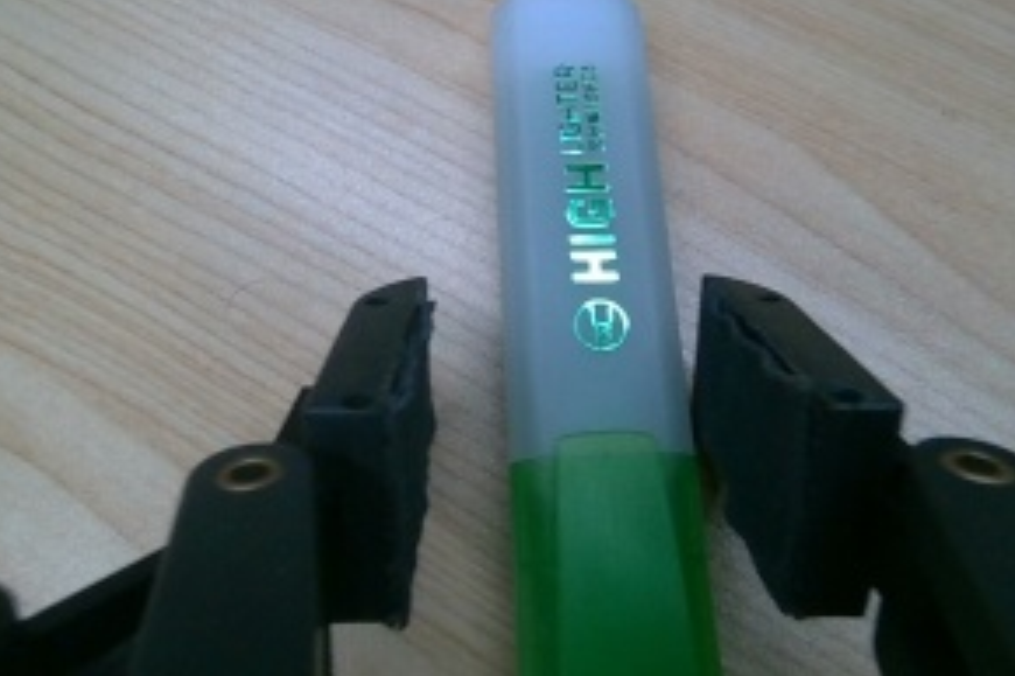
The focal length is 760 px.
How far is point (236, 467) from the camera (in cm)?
6.7
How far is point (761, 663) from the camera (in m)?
0.100
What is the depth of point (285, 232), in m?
0.125
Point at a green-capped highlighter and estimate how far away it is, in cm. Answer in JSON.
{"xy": [617, 635], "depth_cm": 8.6}
